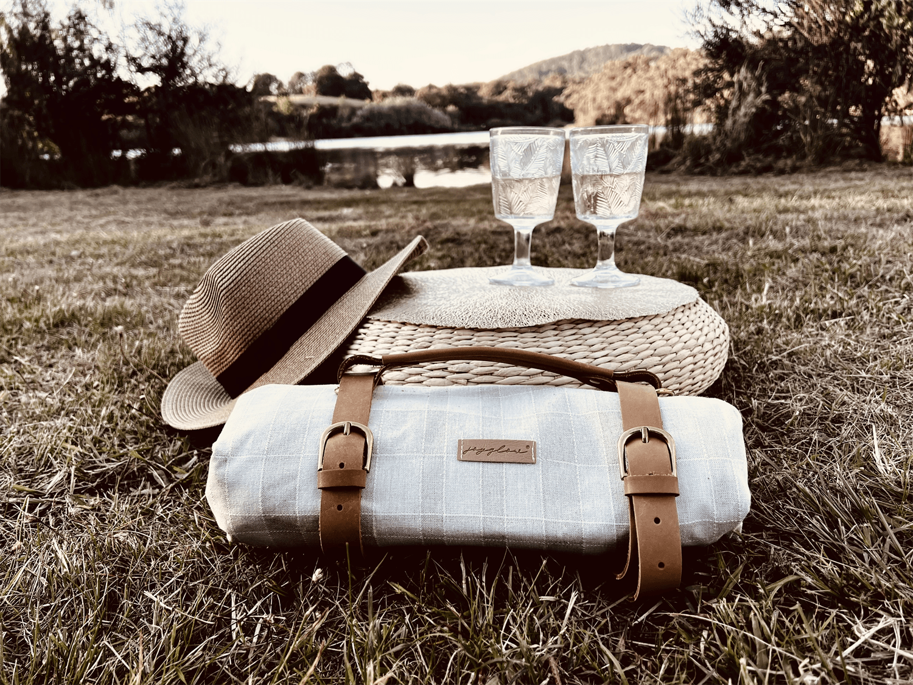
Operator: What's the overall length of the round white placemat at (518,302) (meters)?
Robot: 0.329
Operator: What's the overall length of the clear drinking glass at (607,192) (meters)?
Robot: 0.163
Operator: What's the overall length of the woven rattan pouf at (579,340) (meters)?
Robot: 0.362
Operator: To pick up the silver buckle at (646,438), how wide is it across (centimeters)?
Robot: 4.3
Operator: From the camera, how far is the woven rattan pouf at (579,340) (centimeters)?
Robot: 74.2
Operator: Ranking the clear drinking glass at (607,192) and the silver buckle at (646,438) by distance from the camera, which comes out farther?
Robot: clear drinking glass
